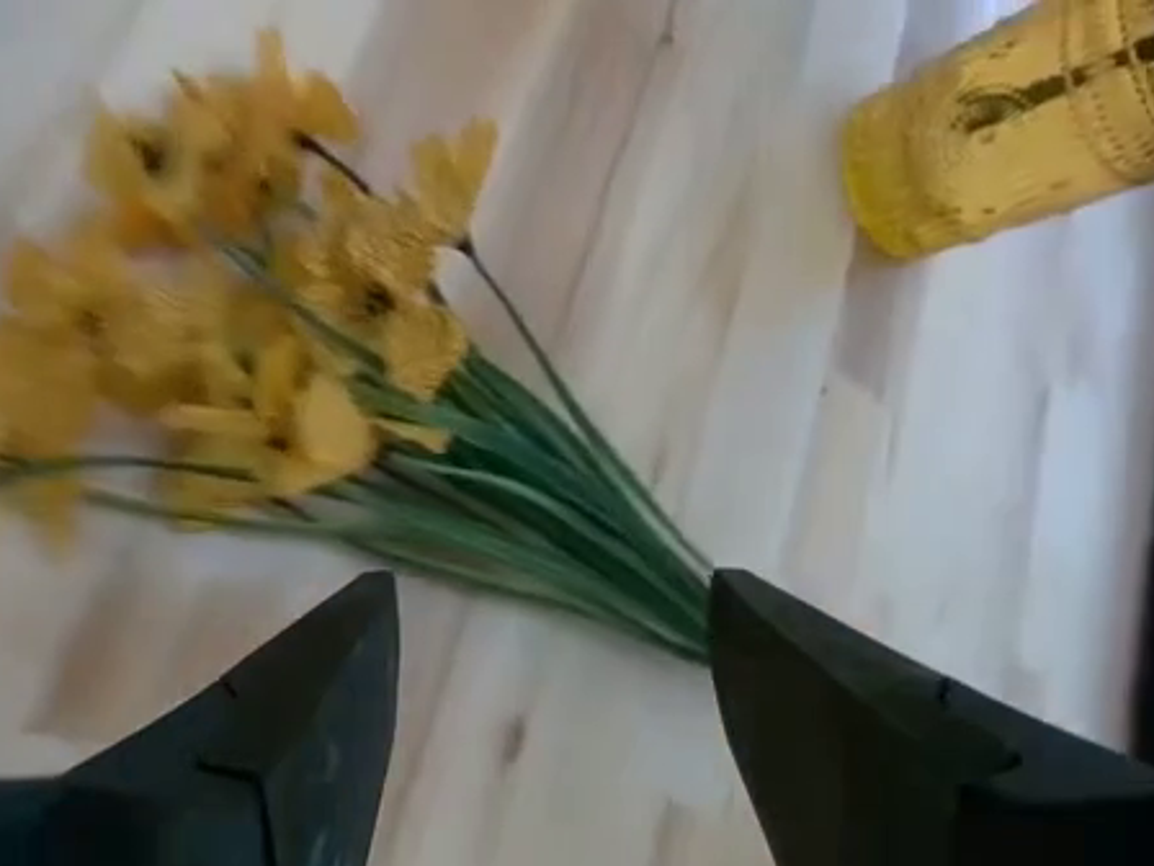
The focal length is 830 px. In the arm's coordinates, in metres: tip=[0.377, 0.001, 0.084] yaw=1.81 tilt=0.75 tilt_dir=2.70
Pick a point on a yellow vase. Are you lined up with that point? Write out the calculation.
Yellow vase: pixel (1065, 112)
Where the gripper would land if it went straight down: (319, 617)
Gap right in the picture ≈ 0.197 m
Gap up in the picture ≈ 0.150 m
Picture right, in the arm's axes = (cos(yaw), sin(yaw)) = (cos(1.81), sin(1.81)) = (-0.237, 0.972)
Picture up, in the arm's axes = (-sin(yaw), cos(yaw)) = (-0.972, -0.237)
Move = gap right · picture right + gap up · picture up = 0.197 · (-0.237, 0.972) + 0.150 · (-0.972, -0.237) = (-0.192, 0.156) m
New position = tip + move = (0.377, 0.001) + (-0.192, 0.156) = (0.185, 0.157) m
Length of the move = √((-0.192)² + 0.156²) = 0.247 m
Lined up (within 0.02 m)? 0.247 ≥ 0.02, so no
